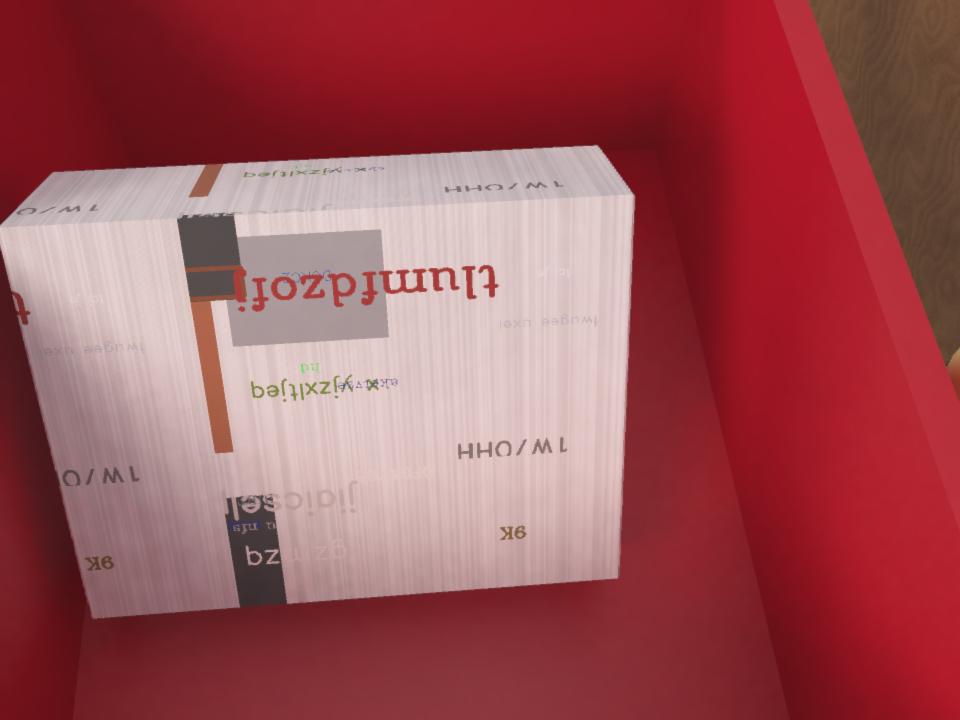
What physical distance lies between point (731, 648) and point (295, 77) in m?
0.323

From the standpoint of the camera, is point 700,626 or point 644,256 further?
point 644,256

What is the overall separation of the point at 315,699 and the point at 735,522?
0.189 meters

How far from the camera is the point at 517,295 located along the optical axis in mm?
345

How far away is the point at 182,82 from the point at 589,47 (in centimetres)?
19.4

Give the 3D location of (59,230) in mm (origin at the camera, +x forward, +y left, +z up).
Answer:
(322, 130, 40)

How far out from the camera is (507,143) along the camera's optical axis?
1.799 feet

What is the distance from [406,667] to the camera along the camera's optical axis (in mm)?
413

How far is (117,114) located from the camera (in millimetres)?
508

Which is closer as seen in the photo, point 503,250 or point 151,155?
point 503,250

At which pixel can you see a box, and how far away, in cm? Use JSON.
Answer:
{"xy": [331, 373], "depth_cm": 35.2}

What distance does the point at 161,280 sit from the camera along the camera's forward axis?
33.2 cm

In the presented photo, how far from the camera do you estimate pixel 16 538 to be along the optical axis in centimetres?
35.5

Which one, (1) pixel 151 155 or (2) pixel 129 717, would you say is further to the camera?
(1) pixel 151 155

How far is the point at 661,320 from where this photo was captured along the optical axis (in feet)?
1.650

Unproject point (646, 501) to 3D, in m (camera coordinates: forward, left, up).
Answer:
(0.453, -0.072, -0.061)

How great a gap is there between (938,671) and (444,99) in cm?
34.7

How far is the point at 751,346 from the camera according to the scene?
0.423 m
